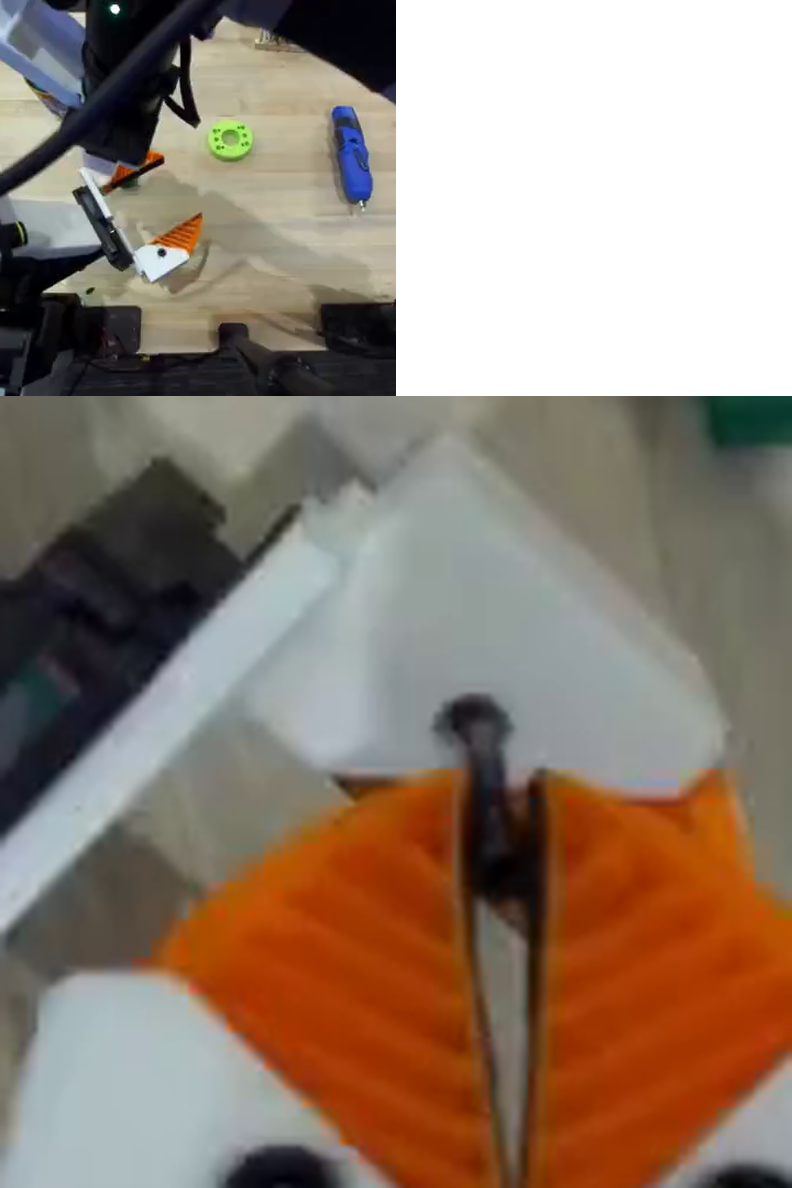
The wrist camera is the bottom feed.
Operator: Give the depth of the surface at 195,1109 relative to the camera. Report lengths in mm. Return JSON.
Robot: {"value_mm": 153}
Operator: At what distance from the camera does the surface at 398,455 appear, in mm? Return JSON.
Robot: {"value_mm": 390}
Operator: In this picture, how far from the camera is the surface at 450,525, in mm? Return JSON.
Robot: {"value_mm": 206}
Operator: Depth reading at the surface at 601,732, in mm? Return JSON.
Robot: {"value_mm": 216}
